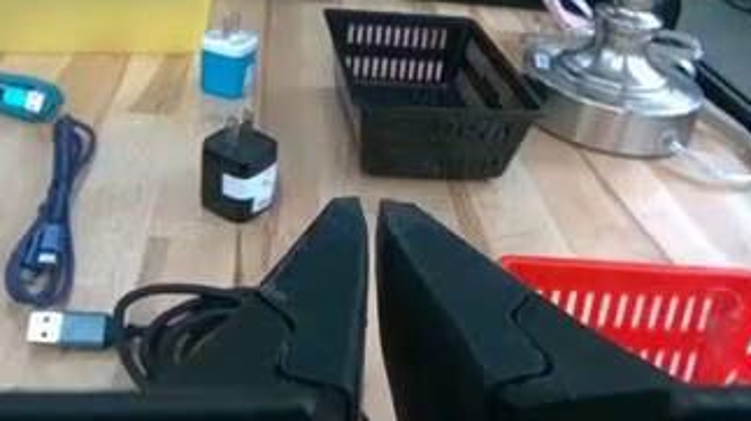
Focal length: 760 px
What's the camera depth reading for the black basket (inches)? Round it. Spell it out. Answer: twenty-two inches
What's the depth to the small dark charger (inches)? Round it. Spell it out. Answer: fifteen inches
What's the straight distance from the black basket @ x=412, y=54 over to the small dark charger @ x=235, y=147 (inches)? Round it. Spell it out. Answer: eight inches
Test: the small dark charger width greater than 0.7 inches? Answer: yes
